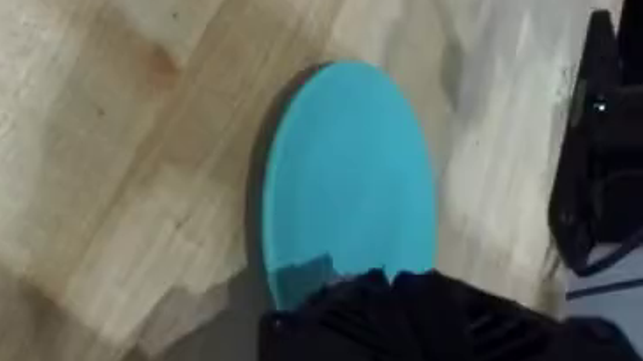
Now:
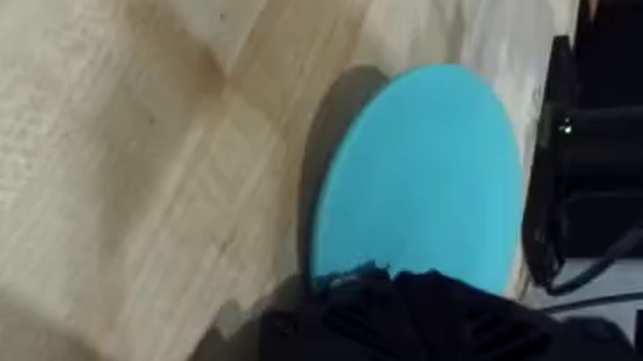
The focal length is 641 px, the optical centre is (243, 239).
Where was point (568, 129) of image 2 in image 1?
[602, 107]
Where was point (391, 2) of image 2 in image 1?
out of view
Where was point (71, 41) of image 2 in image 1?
[17, 46]
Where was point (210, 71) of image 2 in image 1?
[162, 66]
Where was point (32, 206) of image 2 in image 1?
out of view
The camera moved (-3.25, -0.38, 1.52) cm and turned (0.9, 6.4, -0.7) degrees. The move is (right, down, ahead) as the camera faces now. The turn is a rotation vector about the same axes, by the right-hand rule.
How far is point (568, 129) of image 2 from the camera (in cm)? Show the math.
In image 1: (602, 107)
Lens distortion: small
Corrected for the turn = (602, 107) rotated by (-0.9, -6.4, 0.7) degrees = (514, 128)
Disparity in x = 514 - 568 = -54 px
Pixels from centre = 514 - 243 = 271 px
Depth = (focal length × move right - pixels from centre × move ahead) / disparity = (641 × (-3.25) - 271 × 1.52) / (-54) = (-2083.25 - 411.92) / (-54) = -2495.17 / (-54) = 46.2 cm
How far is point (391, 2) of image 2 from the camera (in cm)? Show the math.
In image 1: out of view, so can't triangulate
Depth by eye ≈ 24.6 cm
